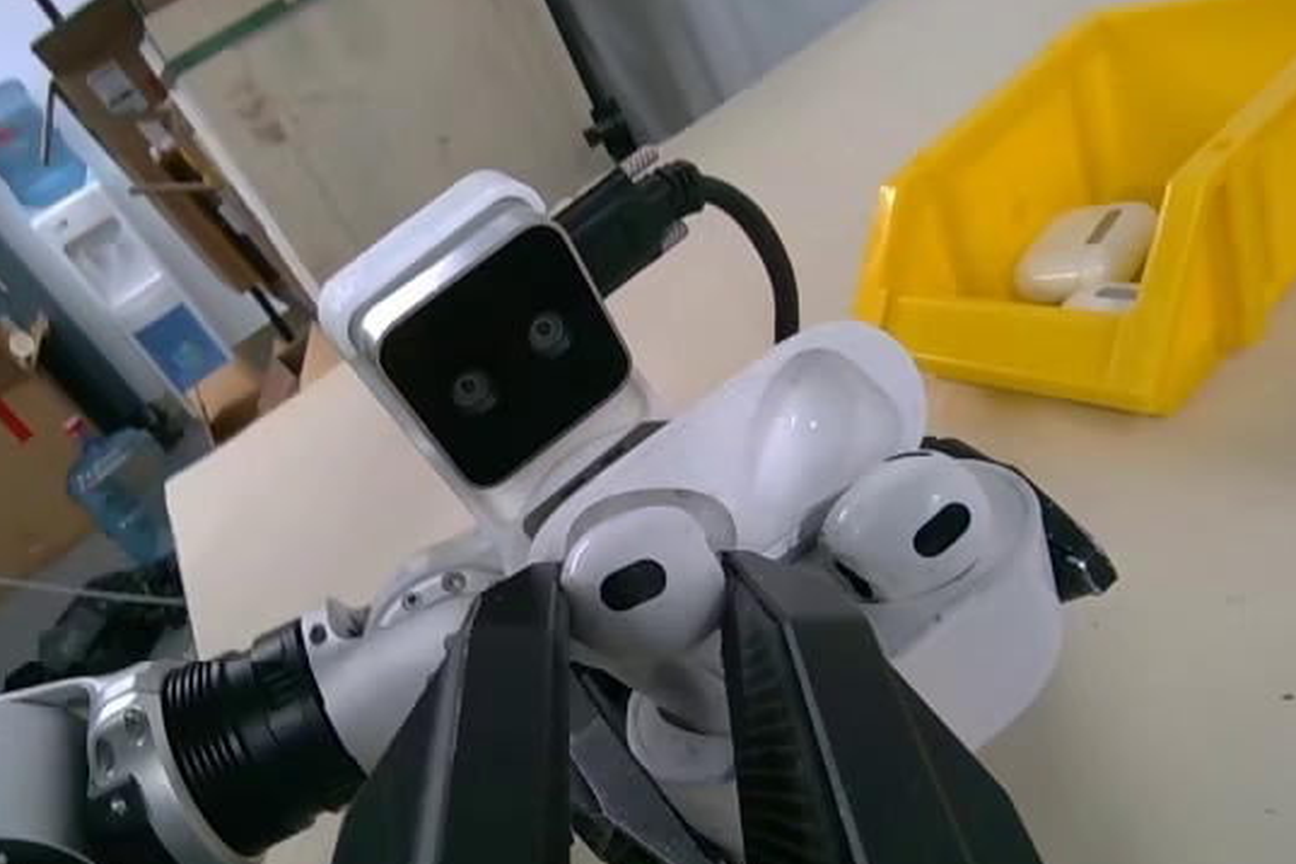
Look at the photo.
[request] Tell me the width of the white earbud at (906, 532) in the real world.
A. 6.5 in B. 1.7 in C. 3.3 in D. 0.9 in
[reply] D.
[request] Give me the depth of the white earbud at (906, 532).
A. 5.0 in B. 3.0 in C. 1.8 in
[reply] A.
